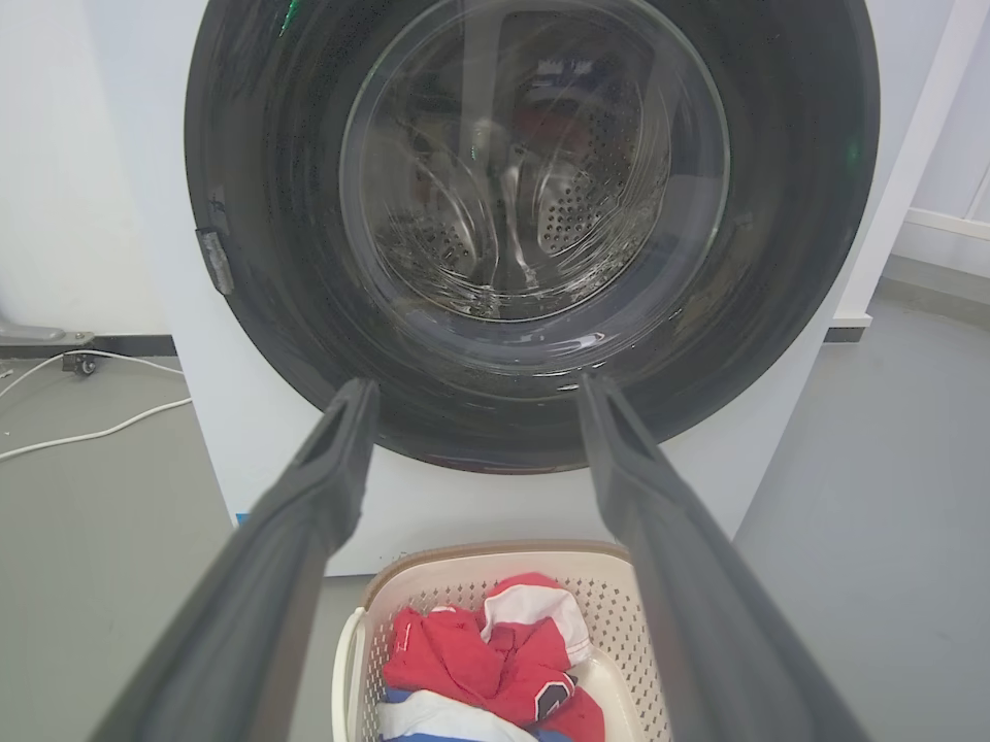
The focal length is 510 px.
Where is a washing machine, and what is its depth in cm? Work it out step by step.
Pixel: (489, 199)
Endpoints: (158, 287), (840, 287)
Span in the image = 840 - 158 = 682 px
Real span ~ 55.6 cm
Depth = focal length * real span / span in the image = 510 * 55.6 / 682 = 41.6 cm
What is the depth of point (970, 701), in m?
0.54
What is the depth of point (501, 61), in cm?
36.9
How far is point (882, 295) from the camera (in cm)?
153.3
